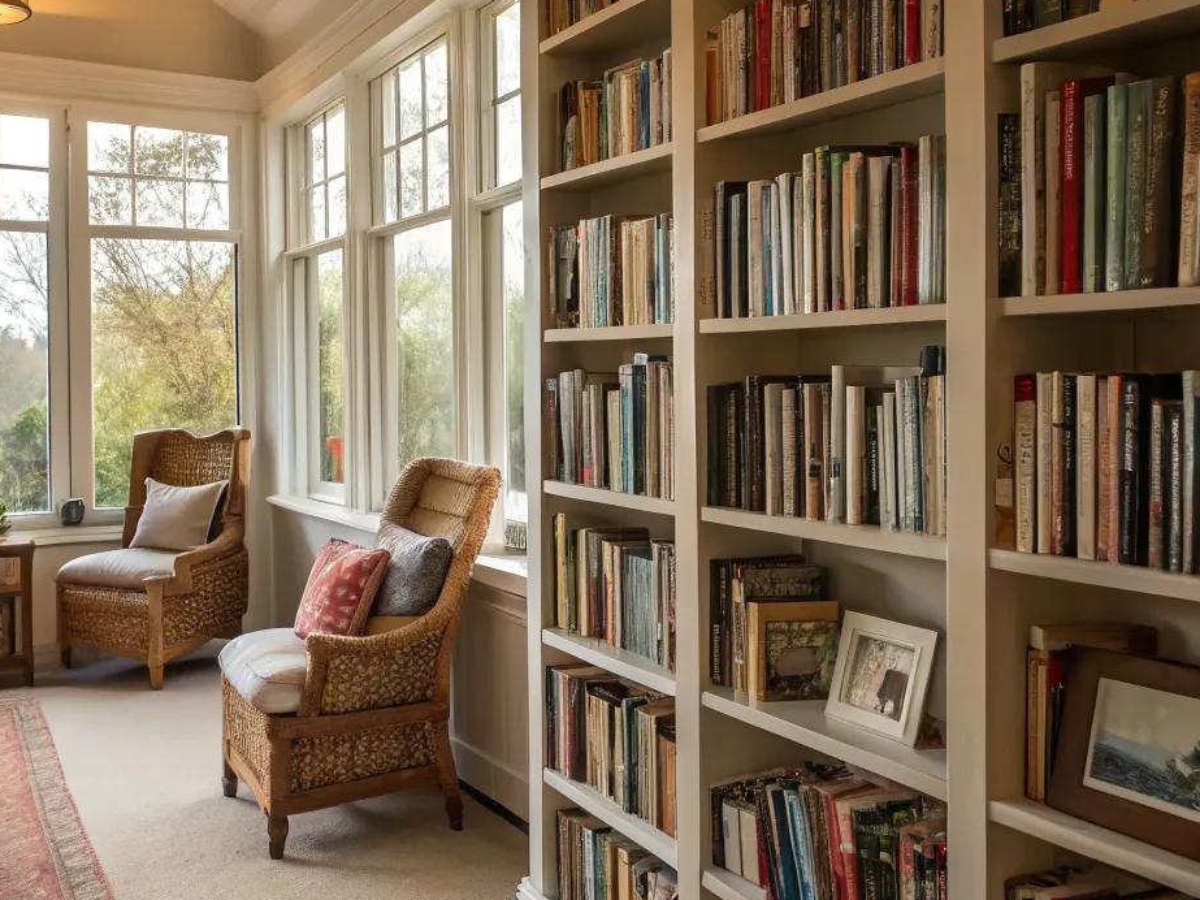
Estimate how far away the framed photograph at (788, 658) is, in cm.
191.9
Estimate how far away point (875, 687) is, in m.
1.781
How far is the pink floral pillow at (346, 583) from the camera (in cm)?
327.9
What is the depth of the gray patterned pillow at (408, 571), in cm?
329.5
